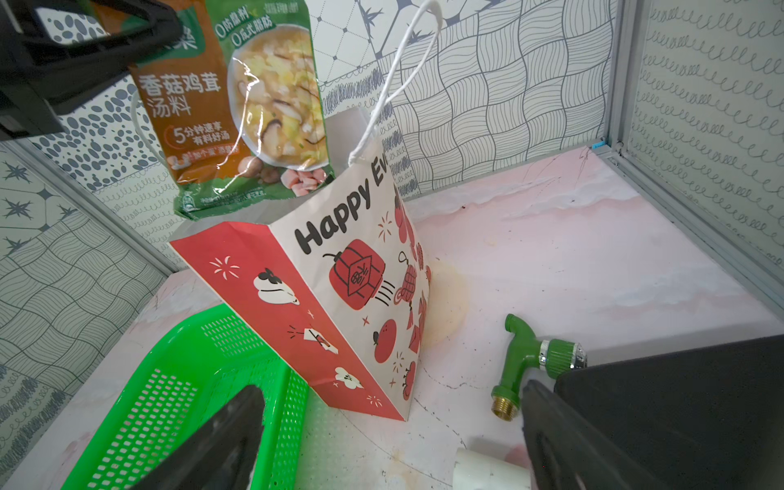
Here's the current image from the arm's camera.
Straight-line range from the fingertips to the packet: 204 millimeters.
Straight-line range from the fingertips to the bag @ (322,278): 110 millimeters.
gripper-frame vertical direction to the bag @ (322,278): Down.
